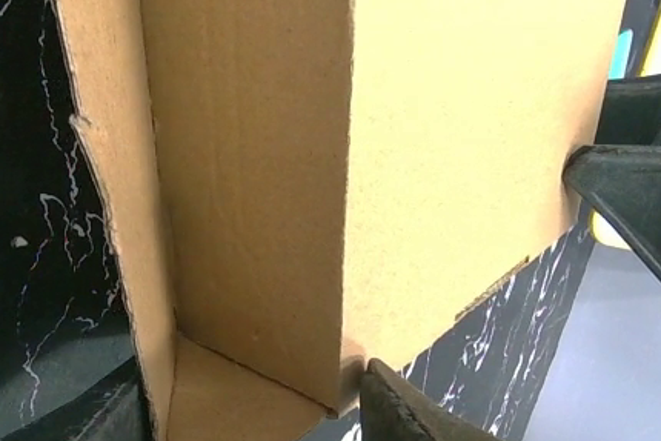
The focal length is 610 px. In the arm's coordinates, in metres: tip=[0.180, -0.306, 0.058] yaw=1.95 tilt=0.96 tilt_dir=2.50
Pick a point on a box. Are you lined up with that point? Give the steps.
Box: pixel (335, 116)
Where the gripper would land, going straight down: (236, 362)
Error right in the picture ~ 0.002 m
Error up in the picture ~ 0.063 m
Picture right, in the arm's axes = (cos(yaw), sin(yaw)) = (cos(1.95), sin(1.95)) = (-0.370, 0.929)
Picture up, in the arm's axes = (-sin(yaw), cos(yaw)) = (-0.929, -0.370)
Move = error right * picture right + error up * picture up = 0.002 * (-0.370, 0.929) + 0.063 * (-0.929, -0.370) = (-0.059, -0.021) m
Target = tip + move = (0.180, -0.306) + (-0.059, -0.021) = (0.121, -0.327) m
Length of the move = sqrt((-0.059)**2 + (-0.021)**2) = 0.063 m
Lined up (within 0.02 m)? 0.063 >= 0.02, so no
